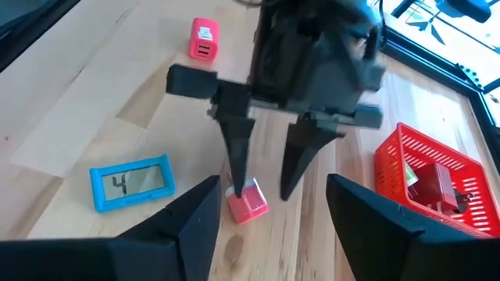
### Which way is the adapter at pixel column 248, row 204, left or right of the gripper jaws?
I'd say left.

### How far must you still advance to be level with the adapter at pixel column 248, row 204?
0.097 m.

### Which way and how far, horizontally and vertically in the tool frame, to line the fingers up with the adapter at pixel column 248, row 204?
It's 0.017 m to the left and 0.079 m down in the gripper's frame.

